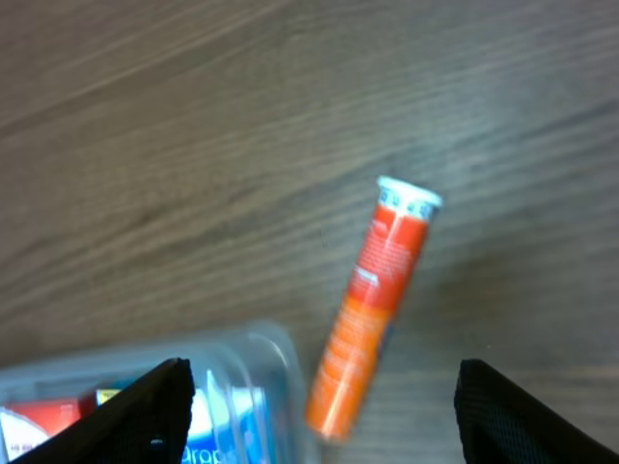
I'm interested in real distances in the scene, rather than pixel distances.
pixel (344, 209)–pixel (23, 231) distance: 10 inches
pixel (502, 87) depth: 8 inches
farther from camera (pixel (298, 39) vs pixel (547, 151)): pixel (298, 39)
pixel (547, 151) ↔ pixel (329, 370) distance: 6 inches
pixel (344, 209) depth: 9 inches
pixel (23, 231) depth estimate: 13 inches
farther object (pixel (329, 370) | pixel (208, 203)): pixel (208, 203)
